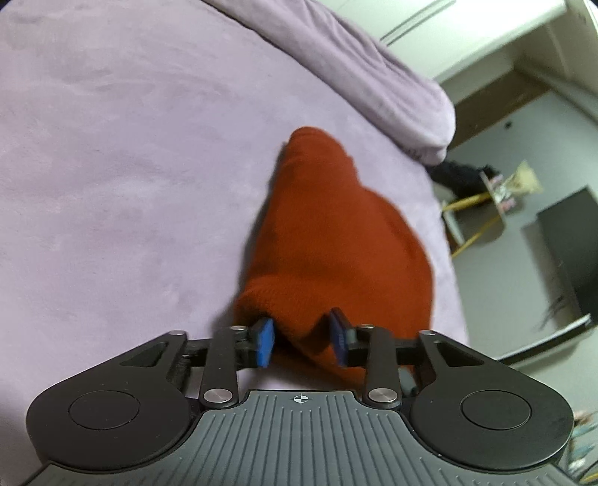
**Question:** How far off is the spot at (502,351) from whoever took this picture?
**Answer:** The spot at (502,351) is at a depth of 1339 mm.

**Question:** Compute the depth of the spot at (128,48) in camera coordinates.
**Answer:** The depth of the spot at (128,48) is 209 mm.

**Question:** What distance separates the rolled purple blanket at (374,75) from the camera?
**Answer:** The camera sees the rolled purple blanket at (374,75) at a depth of 620 mm.

